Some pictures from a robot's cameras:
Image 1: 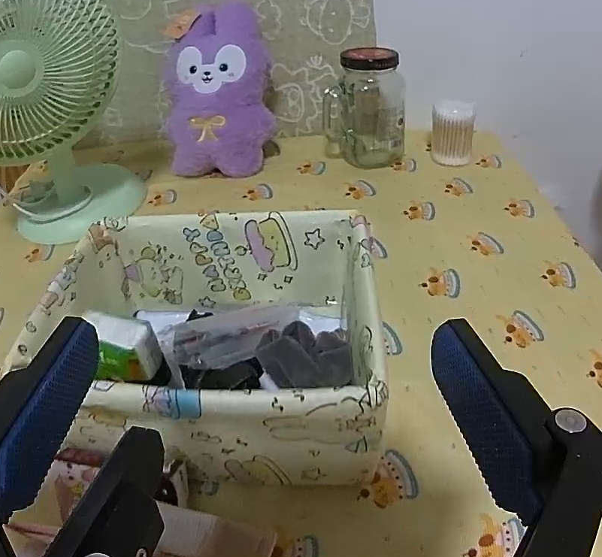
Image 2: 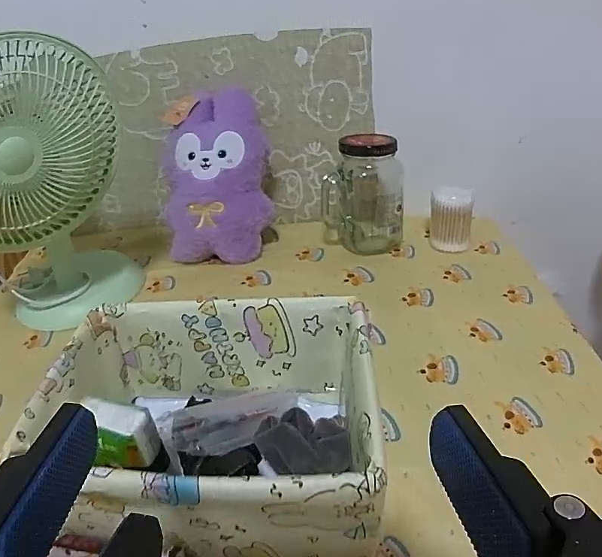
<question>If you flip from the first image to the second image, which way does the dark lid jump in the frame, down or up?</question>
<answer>down</answer>
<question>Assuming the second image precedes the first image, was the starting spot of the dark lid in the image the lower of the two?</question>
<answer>yes</answer>
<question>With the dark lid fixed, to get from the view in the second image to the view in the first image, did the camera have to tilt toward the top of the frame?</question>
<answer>no</answer>
